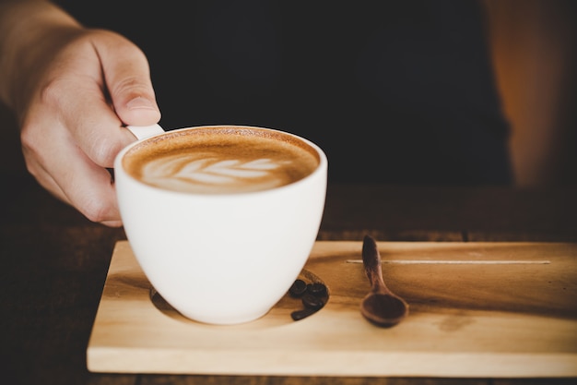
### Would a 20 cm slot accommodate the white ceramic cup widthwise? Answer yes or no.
Yes.

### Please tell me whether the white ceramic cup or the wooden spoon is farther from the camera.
The wooden spoon.

